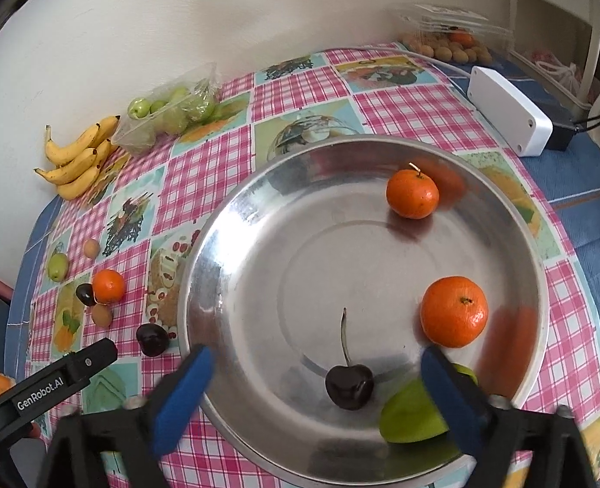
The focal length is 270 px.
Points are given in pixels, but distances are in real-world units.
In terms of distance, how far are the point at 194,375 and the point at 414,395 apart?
0.100 meters

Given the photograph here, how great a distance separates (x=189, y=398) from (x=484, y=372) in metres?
0.150

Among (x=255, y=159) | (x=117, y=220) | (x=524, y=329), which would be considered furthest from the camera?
(x=117, y=220)

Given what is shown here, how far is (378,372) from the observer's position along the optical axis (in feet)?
0.449

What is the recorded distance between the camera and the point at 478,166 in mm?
186

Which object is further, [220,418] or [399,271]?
[399,271]

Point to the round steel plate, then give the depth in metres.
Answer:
(237,217), 0.195 metres

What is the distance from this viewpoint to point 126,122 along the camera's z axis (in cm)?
35.3

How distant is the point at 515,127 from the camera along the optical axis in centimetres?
17.1

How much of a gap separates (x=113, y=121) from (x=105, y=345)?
46.6cm

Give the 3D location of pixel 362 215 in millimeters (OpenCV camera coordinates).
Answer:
(45, -21, 190)

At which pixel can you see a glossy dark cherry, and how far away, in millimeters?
(350, 386), 121 millimeters

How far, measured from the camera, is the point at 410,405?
101mm

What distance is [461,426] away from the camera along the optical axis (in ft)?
0.184

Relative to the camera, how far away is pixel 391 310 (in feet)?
0.502

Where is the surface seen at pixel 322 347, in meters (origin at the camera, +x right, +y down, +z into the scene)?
(0.014, 0.063, 0.154)

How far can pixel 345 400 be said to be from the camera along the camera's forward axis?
121 mm

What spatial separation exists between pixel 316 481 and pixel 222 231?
169 millimetres

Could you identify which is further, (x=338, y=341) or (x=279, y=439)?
(x=338, y=341)
